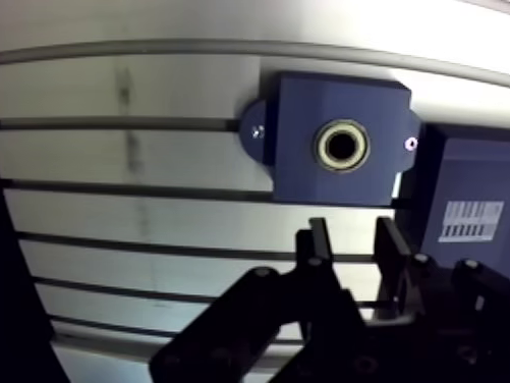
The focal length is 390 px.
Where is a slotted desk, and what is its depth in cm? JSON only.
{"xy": [108, 163], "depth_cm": 25.0}
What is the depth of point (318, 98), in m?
0.209
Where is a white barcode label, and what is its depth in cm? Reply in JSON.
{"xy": [473, 219], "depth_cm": 27.1}
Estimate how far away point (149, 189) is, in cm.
26.7
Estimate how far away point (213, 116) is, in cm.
23.6
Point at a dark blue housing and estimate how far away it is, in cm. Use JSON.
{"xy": [301, 111], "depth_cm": 21.2}
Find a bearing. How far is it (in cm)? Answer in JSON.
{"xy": [342, 146], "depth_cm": 22.3}
